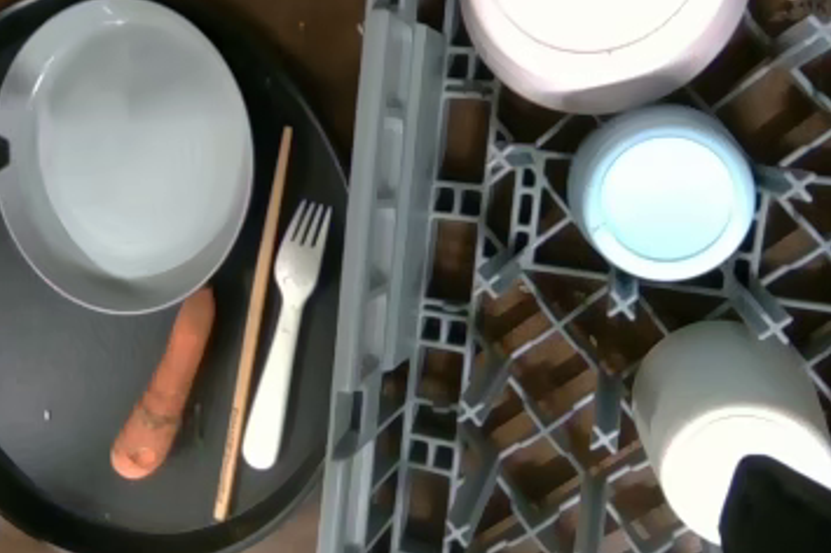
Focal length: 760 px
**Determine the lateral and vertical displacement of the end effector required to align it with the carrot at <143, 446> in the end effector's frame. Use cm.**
12.2 cm left, 24.0 cm down

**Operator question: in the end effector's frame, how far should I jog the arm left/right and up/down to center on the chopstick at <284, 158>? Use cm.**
3.7 cm left, 7.8 cm down

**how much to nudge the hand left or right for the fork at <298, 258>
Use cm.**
2.9 cm left

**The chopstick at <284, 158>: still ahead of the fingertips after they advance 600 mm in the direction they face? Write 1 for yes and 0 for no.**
0

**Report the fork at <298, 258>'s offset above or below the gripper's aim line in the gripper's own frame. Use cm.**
12.7 cm down

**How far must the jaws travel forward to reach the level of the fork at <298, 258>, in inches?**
~11.8 in

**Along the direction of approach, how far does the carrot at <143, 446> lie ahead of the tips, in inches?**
~10.9 in

